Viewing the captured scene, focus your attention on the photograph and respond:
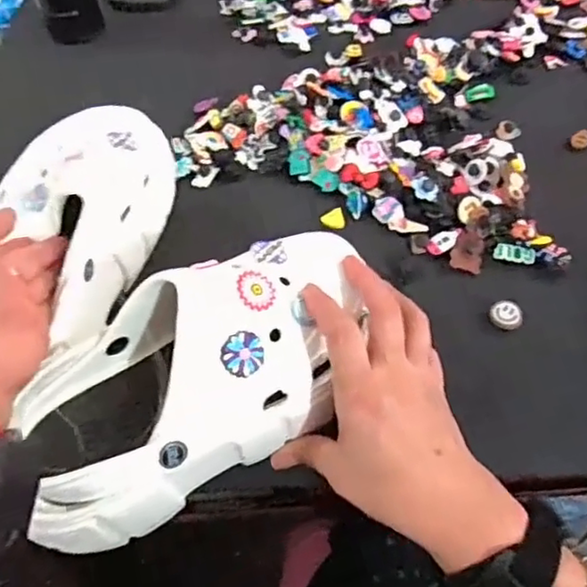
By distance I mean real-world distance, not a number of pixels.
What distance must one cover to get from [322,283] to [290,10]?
459 mm

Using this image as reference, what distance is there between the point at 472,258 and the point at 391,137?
0.475 feet

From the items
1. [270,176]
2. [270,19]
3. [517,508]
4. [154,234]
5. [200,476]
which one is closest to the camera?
[517,508]

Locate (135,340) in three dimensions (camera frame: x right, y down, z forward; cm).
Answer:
(-9.7, 2.8, 39.2)

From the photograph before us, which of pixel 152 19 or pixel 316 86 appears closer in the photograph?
pixel 316 86

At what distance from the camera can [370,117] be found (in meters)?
0.569

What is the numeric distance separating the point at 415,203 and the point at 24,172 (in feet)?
1.021

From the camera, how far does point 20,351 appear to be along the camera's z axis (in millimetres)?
324

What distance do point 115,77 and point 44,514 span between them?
20.40 inches

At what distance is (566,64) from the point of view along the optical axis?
635 millimetres

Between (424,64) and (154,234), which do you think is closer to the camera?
(154,234)

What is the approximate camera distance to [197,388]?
1.170 feet

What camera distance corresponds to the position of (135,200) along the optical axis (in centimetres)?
47.6

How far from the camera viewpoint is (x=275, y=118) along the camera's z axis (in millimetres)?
571

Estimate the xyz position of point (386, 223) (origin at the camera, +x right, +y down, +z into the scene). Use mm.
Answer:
(79, -60, 514)

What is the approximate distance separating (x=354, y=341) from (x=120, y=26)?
1.816 feet

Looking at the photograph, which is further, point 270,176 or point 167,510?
point 270,176

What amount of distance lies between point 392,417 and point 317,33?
0.501 m

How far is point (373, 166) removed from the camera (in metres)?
0.543

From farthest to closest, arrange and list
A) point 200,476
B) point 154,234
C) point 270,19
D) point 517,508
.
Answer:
point 270,19 > point 154,234 > point 200,476 > point 517,508

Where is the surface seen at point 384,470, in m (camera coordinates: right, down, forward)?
(0.051, 0.098, 0.346)

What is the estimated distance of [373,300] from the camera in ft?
1.243

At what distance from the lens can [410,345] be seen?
37.8 centimetres
